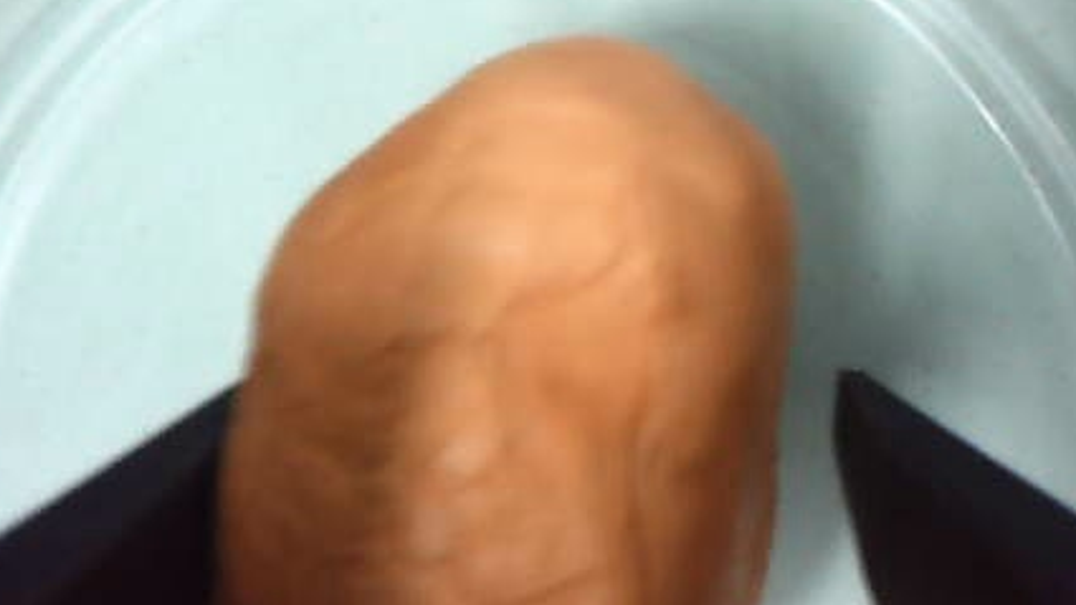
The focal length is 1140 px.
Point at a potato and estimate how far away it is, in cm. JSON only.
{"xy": [479, 297], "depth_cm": 8.4}
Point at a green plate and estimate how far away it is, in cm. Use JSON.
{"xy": [46, 46], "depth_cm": 15.8}
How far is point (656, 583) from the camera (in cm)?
8.3
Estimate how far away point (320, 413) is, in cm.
8.5
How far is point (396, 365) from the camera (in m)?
0.08
